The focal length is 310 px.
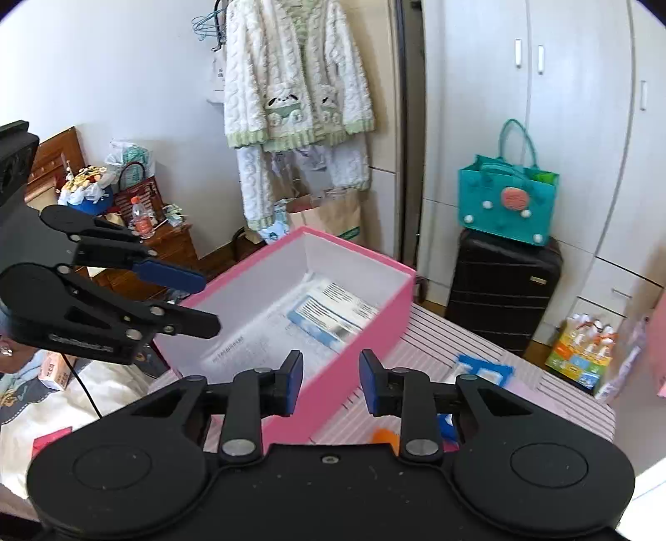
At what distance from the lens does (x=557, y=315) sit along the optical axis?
1.00m

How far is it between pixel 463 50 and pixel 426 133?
350mm

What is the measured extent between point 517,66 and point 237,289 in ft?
3.24

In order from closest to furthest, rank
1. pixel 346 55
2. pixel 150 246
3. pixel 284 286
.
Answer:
pixel 284 286
pixel 346 55
pixel 150 246

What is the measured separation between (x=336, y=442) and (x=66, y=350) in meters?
0.30

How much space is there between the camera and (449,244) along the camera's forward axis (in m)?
1.17

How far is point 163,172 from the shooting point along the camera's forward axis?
4.183 feet

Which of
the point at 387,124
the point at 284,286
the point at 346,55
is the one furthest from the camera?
the point at 387,124

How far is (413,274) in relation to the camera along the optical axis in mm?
379

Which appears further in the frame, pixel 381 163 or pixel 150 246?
pixel 381 163

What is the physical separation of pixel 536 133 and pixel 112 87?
1.64 metres

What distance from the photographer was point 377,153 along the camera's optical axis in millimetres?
1248

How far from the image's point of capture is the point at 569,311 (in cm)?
95.4

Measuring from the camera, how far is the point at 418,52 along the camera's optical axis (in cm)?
80.1

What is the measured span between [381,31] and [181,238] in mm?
1140

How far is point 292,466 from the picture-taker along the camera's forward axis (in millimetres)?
53

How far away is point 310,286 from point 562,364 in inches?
42.62

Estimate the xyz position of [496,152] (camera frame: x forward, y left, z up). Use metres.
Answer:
(0.845, -0.551, 0.449)

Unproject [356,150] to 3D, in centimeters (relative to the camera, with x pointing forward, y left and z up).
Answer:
(122.9, -11.6, 58.9)

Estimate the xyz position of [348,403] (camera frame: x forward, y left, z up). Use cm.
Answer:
(37.0, -2.4, -14.3)

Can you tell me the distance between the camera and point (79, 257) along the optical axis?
15.2 centimetres

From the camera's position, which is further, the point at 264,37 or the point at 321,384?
the point at 264,37

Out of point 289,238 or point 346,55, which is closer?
point 289,238
